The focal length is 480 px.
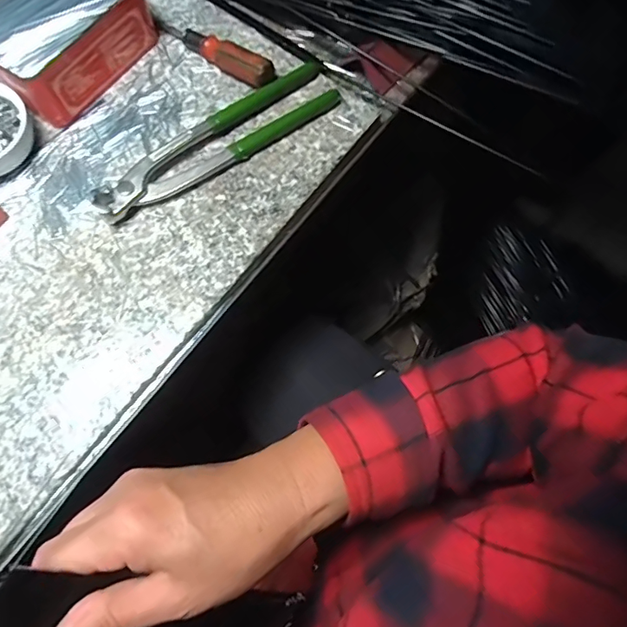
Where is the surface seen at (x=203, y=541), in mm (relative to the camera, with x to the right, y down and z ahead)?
(-47, 98, 206)

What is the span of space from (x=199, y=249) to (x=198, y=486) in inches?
6.80

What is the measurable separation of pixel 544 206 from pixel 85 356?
104.4 cm

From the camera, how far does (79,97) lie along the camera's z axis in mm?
357

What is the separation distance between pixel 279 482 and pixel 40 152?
304mm

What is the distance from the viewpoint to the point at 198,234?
34.4 centimetres

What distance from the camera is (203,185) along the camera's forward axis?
0.357 metres

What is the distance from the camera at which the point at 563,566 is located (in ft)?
0.577

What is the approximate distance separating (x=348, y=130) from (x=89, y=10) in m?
0.211

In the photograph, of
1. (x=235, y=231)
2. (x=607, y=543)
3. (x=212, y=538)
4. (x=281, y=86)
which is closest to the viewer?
(x=607, y=543)

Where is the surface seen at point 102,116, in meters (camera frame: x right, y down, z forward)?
(-0.163, -0.152, 0.372)

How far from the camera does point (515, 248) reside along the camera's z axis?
41.99 inches

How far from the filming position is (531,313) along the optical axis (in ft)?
3.436

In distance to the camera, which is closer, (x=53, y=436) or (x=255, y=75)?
(x=53, y=436)

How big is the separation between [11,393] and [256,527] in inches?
7.62

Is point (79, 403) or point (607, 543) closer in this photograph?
point (607, 543)

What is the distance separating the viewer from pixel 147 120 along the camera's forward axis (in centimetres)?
37.2

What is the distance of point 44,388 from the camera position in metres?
0.308

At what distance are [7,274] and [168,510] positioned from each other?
0.222 metres

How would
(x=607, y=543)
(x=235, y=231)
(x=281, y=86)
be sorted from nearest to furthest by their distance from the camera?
(x=607, y=543), (x=235, y=231), (x=281, y=86)

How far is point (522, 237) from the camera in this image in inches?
42.10

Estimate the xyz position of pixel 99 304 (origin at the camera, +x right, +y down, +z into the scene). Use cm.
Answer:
(-14.6, -0.6, 32.7)

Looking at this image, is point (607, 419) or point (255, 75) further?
point (255, 75)
